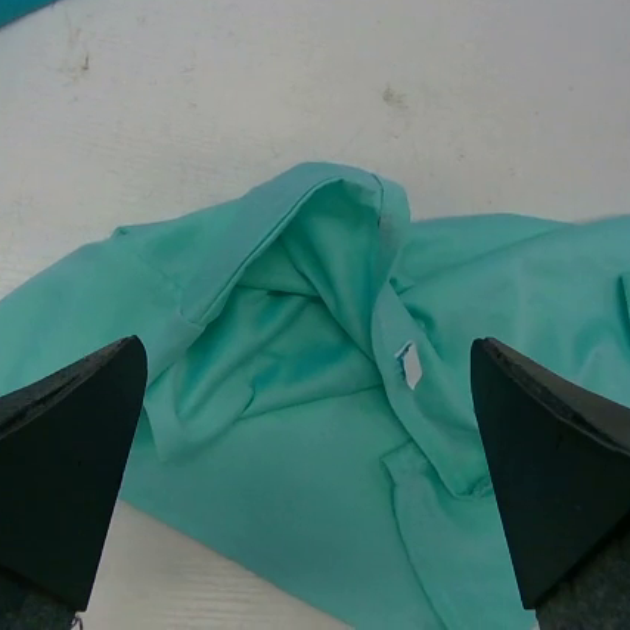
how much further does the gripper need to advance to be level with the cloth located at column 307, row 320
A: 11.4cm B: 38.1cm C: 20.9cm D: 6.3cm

A

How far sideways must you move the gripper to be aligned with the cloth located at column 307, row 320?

Left by 0.9cm.

